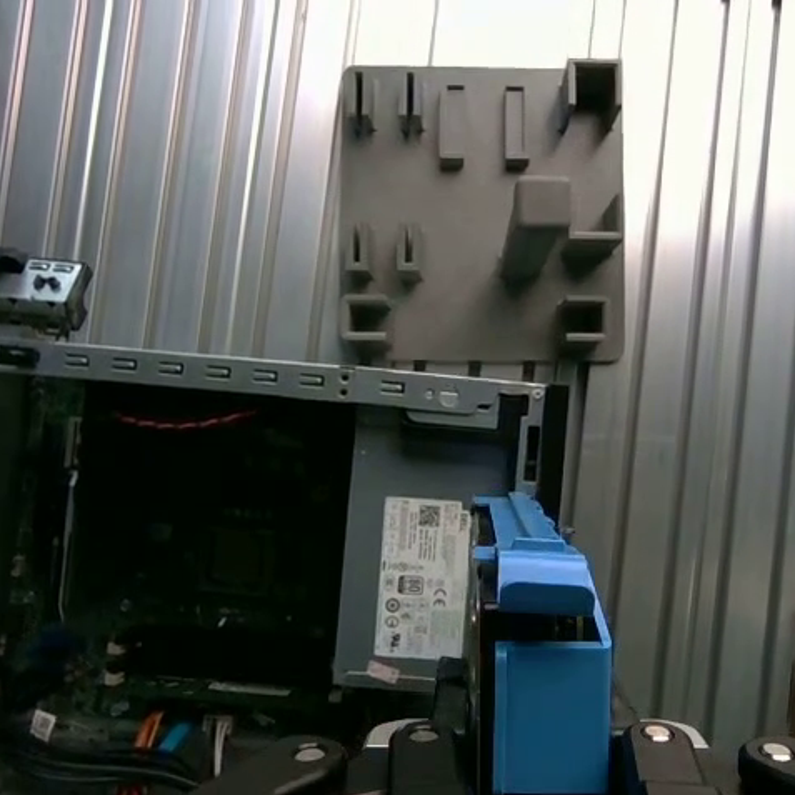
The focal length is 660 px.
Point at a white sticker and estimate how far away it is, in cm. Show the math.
Position in the image: (427, 532)
Opposite edges: (418, 657), (429, 501)
Size in the image = sqrt((429 - 418)^2 + (657 - 501)^2) = 156 px
True size: about 7.6 cm
Distance from the camera = focal length * true size / size in the image = 660 * 7.6 / 156 = 32.2 cm
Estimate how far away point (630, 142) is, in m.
0.493
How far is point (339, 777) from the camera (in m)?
0.100
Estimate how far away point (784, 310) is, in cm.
49.2
